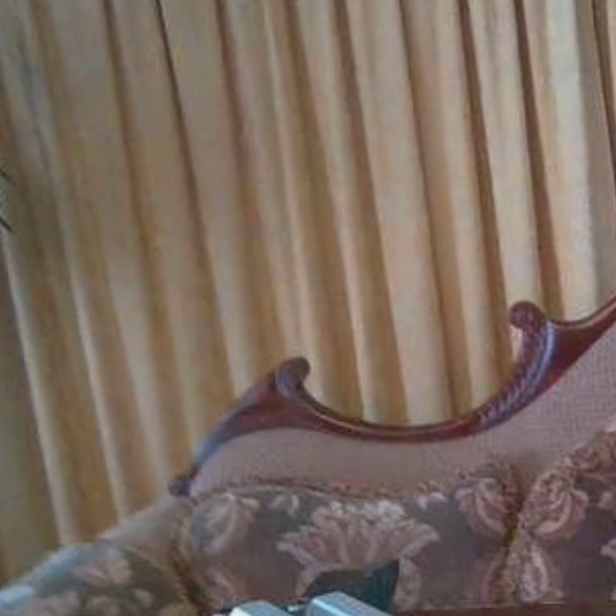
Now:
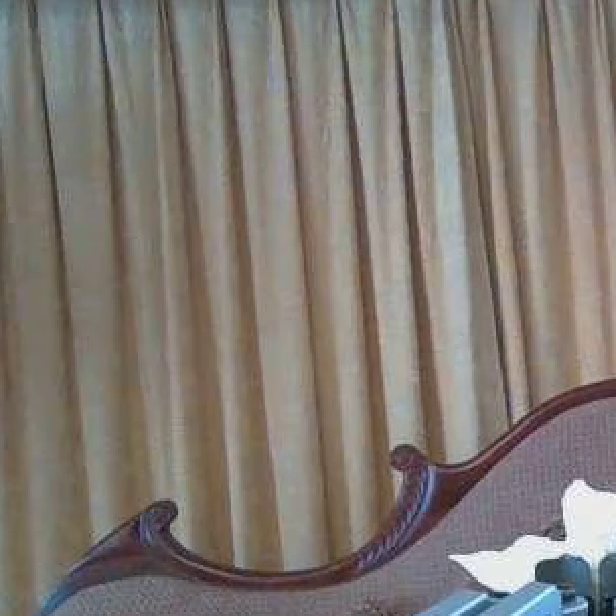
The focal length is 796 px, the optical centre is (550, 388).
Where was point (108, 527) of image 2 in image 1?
[247, 382]
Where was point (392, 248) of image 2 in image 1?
[503, 92]
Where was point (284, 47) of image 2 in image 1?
out of view
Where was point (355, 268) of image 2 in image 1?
[466, 115]
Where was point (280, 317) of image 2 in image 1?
[394, 169]
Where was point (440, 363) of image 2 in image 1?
[556, 214]
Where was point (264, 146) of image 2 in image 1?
out of view
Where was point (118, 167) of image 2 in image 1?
[225, 16]
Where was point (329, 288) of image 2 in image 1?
[441, 138]
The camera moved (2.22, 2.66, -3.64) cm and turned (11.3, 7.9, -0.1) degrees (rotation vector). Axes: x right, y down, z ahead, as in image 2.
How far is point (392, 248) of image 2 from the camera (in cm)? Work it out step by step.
In image 1: (503, 92)
Lens distortion: small
With the camera's turn undone = (503, 92) rotated by (-11.3, -7.9, 0.1) degrees = (397, 257)
Shift in y = 257 - 248 = 9 px, too small to triangulate
Depth by eye ≈ 229.2 cm
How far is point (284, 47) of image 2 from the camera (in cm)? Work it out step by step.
In image 1: out of view, so can't triangulate
Depth by eye ≈ 231.1 cm
